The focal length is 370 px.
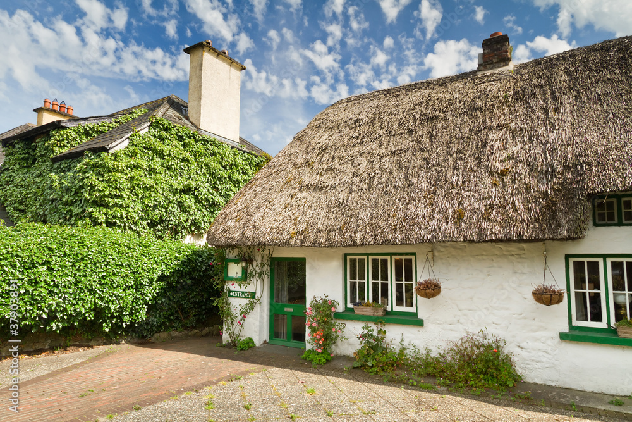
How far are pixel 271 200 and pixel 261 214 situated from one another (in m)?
0.43

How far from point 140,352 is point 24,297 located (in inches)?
97.7

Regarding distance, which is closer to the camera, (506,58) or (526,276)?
(526,276)

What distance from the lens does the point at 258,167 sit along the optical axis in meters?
13.9

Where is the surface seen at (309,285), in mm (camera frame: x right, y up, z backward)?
(-124, -1530, -7609)

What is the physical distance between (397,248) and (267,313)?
3356 millimetres

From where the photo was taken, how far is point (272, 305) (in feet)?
26.9

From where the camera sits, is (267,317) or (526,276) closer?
(526,276)

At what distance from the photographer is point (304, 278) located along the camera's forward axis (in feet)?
26.3

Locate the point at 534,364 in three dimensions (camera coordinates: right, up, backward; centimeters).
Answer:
(330, -231, -555)

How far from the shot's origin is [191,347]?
8438 mm

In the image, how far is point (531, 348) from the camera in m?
5.57

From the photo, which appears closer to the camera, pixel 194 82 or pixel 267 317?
pixel 267 317

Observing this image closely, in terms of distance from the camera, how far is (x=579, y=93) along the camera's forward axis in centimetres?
655

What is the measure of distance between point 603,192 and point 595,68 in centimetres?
323

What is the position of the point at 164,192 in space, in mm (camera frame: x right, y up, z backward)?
(-4337, 523, -10492)

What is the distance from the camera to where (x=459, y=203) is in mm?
6023

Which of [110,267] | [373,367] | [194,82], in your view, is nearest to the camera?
[373,367]

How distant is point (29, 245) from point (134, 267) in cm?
198

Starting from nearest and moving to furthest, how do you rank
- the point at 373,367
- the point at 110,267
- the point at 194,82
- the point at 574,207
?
1. the point at 574,207
2. the point at 373,367
3. the point at 110,267
4. the point at 194,82

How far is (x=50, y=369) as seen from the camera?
21.9ft

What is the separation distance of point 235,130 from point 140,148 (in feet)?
13.2

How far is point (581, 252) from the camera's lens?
544cm
